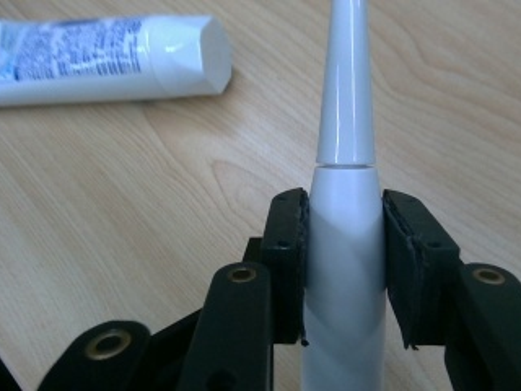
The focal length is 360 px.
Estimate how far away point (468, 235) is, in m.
0.165
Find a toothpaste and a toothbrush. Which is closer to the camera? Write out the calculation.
Toothpaste: pixel (140, 57), depth ≈ 16.4 cm
Toothbrush: pixel (344, 272), depth ≈ 8.9 cm
Depths: 8.9 < 16.4
Closer: toothbrush
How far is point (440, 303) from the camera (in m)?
0.074
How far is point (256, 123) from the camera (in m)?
0.189
